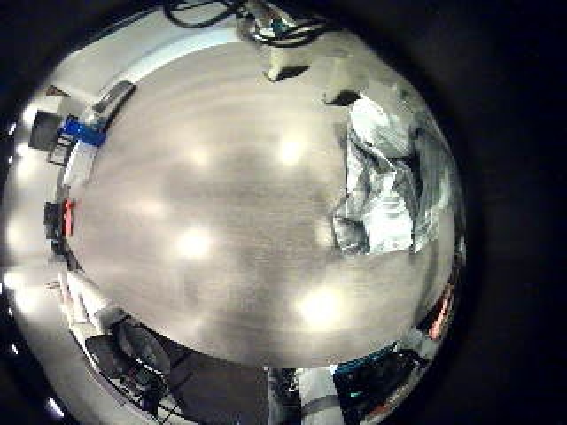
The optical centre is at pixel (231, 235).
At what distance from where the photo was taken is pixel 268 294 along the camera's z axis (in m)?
0.18

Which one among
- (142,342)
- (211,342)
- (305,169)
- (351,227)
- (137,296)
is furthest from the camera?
(142,342)

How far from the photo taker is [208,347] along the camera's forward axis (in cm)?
20.9

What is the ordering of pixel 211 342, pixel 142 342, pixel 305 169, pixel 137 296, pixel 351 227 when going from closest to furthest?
pixel 351 227 → pixel 305 169 → pixel 211 342 → pixel 137 296 → pixel 142 342

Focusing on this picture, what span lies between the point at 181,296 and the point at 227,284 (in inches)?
3.73

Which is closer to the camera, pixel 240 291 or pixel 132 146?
pixel 240 291

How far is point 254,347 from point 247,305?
0.09 m

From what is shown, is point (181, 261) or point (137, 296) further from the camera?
point (137, 296)

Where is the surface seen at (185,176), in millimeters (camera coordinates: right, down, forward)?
(-83, -108, 221)

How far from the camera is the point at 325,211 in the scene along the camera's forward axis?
165mm

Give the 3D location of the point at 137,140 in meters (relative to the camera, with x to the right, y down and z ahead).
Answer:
(-0.261, -0.265, 0.267)

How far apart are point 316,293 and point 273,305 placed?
6.7cm

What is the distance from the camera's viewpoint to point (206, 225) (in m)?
0.21

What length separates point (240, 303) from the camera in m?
0.20

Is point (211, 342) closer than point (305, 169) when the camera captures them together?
No

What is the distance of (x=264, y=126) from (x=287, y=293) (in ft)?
0.91

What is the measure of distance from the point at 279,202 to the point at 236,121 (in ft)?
0.58

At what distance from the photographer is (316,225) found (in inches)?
6.65

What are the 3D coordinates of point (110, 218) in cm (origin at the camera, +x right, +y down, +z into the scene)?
(-33.1, -4.7, 28.4)

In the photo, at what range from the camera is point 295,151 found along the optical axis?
17.4cm

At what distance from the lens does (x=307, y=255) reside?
172 millimetres

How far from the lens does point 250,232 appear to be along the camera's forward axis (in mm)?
192

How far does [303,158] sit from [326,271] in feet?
0.57
